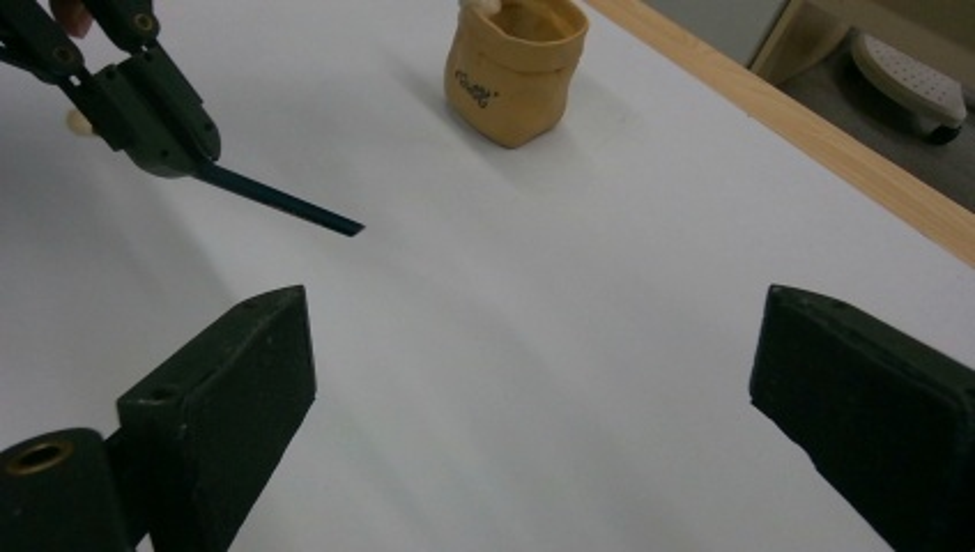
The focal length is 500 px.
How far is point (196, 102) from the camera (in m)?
0.18
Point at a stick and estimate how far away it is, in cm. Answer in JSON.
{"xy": [283, 203], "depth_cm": 17.2}
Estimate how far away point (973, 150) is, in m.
1.48
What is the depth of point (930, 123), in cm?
153.1
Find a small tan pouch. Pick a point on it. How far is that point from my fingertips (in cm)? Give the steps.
Where the fingertips would meet: pixel (526, 304), depth ≈ 11.2 cm
Small tan pouch: pixel (513, 70), depth ≈ 28.9 cm
Ahead = object depth − fingertip depth = 28.9 − 11.2 = 17.7 cm
Right of the fingertips ≈ 0.7 cm
Down from the fingertips ≈ -12.5 cm
Distance = √(ahead² + right² + down²) = √(17.7² + 0.7² + (-12.5)²) = 21.7 cm
